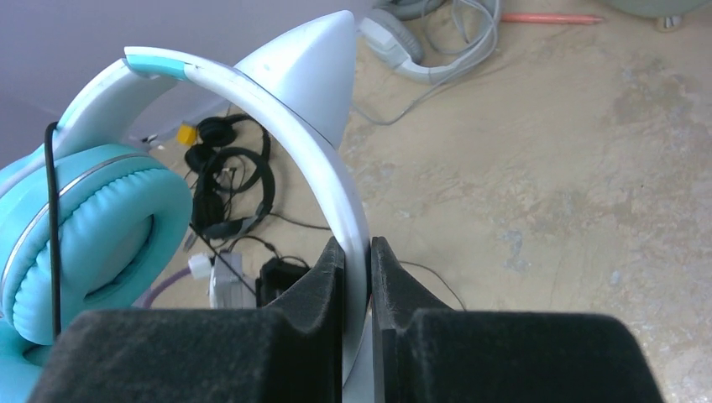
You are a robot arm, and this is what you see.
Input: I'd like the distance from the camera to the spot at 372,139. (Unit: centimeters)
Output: roughly 61.5 cm
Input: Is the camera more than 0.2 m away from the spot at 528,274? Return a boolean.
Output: true
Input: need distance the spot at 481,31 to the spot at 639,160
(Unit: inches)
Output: roughly 10.6 in
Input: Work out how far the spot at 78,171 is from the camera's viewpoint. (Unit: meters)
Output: roughly 0.129 m
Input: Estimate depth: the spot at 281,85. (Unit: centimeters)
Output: roughly 12.3 cm
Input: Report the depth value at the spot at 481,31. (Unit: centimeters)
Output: roughly 52.0 cm
